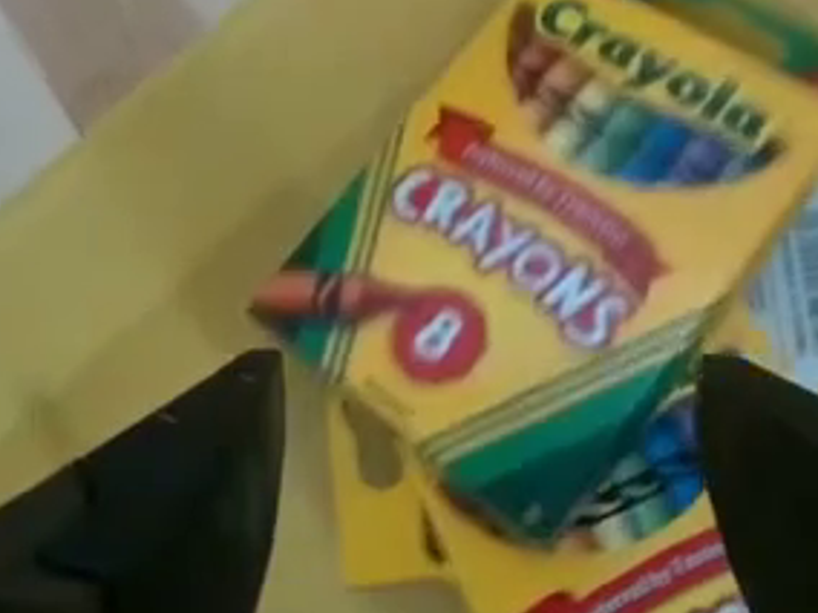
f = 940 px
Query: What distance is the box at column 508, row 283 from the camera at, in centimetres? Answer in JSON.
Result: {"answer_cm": 16.8}
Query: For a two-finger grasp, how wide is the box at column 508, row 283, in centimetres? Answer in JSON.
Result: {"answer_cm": 9.4}
